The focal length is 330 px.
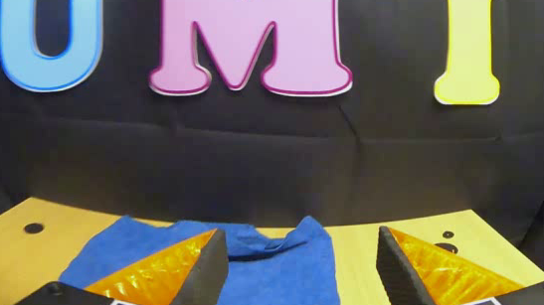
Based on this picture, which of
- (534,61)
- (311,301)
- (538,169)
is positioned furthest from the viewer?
(538,169)

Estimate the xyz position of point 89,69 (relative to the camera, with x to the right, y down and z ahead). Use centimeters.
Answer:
(-35.8, -16.3, 52.2)

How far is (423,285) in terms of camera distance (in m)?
0.09

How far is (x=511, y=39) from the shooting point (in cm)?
47.2

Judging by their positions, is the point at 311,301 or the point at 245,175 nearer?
the point at 311,301

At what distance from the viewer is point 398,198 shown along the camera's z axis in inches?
24.30

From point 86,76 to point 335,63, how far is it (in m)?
0.47

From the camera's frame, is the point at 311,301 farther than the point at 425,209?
No

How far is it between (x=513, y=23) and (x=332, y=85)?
429mm

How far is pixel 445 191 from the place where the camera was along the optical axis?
2.002ft

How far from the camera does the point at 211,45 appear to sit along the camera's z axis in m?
0.49

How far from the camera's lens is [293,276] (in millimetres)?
471

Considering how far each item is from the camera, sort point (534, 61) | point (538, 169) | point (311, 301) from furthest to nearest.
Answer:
point (538, 169) → point (534, 61) → point (311, 301)

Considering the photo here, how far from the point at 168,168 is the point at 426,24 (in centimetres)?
57.4

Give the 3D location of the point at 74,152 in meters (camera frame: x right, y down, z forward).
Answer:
(-0.435, 0.021, 0.605)

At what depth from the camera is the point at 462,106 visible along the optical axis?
20.54 inches

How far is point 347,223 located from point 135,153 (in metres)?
0.46

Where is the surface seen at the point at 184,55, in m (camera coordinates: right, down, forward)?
(-0.153, -0.182, 0.504)

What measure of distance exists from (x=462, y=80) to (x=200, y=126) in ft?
1.63

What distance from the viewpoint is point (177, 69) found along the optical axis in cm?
51.6

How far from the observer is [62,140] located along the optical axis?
1.946 feet

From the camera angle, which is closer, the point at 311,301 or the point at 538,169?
the point at 311,301

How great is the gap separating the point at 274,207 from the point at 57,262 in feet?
1.53
